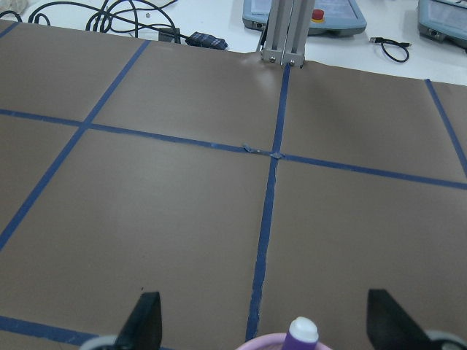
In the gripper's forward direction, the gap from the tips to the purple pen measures 0.9 cm.
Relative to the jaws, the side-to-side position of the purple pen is 2.1 cm to the right.
